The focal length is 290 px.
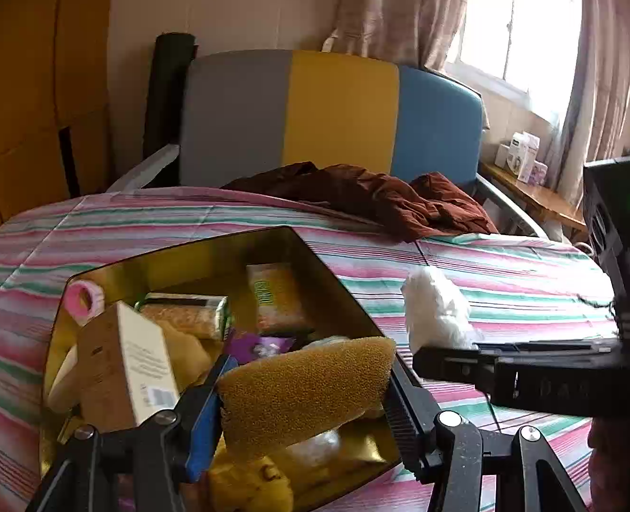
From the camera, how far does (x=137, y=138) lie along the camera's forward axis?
113.4 centimetres

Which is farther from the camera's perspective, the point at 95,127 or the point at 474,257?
the point at 95,127

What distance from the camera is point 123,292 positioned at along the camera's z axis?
28.6 cm

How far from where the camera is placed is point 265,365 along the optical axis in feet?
0.310

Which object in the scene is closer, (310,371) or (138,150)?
(310,371)

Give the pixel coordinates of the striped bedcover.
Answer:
(498, 279)

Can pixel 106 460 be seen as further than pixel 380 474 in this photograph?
No

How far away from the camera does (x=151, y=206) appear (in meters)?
0.481

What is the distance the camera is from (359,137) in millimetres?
935

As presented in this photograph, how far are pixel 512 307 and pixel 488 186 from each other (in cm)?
76.6

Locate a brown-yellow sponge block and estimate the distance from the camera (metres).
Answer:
[303,391], 0.090 metres

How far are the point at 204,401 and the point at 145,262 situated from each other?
26.4cm

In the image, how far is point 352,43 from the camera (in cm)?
94.3

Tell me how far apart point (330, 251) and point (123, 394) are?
0.322 m

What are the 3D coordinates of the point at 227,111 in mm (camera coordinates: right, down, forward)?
(-295, -504, 886)

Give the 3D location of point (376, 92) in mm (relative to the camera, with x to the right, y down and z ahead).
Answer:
(215, -570, 886)

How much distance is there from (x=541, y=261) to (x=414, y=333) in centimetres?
56.9

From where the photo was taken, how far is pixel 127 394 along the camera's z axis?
0.397ft

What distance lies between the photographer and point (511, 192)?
1.042 metres
